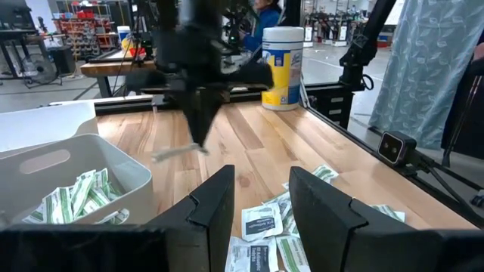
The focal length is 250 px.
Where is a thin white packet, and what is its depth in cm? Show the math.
Position in the image: (261, 216)
Edges: (242, 226), (281, 217)
Apparent span = sqrt((281 - 242)^2 + (226 - 217)^2) = 40 px
True span: about 5.0 cm
Depth = focal length * true span / apparent span = 250 * 5.0 / 40 = 31.2 cm
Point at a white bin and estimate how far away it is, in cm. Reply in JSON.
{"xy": [42, 169], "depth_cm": 34.0}
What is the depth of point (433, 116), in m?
1.903
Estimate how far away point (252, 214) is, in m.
0.315
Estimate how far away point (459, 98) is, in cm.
172.2
